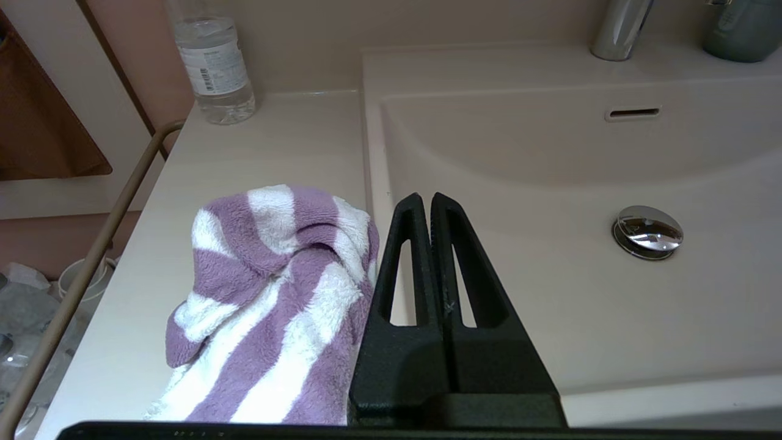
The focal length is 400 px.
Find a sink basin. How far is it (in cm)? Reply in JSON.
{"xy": [558, 136], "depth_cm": 47.3}
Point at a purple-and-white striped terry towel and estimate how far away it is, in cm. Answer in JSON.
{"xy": [264, 332], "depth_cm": 22.6}
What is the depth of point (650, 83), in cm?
44.5
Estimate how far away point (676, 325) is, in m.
0.349
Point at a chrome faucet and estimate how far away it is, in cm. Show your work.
Location: (623, 20)
Endpoints: (603, 19), (638, 34)
Span in the image = √((638 − 603)² + (34 − 19)²) = 38 px
Real span ≈ 4.3 cm
Depth = focal length × real span / span in the image = 400 × 4.3 / 38 = 45.3 cm
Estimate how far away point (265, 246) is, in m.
0.251
